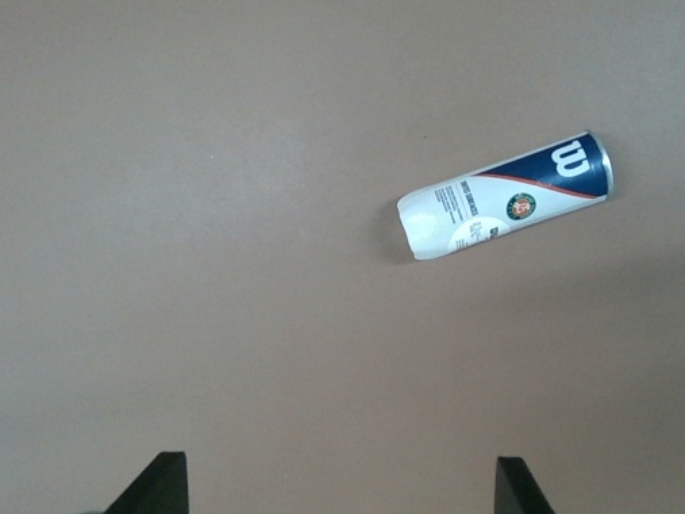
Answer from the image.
Q1. up or down in the cam view to aim at the can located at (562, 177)
A. down
B. up
A1. B

Q2. Is the can to your left, gripper-wise?
A. Yes
B. No
A2. B

Q3. Estimate how much forward motion is left before the fingertips draw even with the can.
A. 14.4 in
B. 5.8 in
C. 3.7 in
D. 9.2 in
A3. A

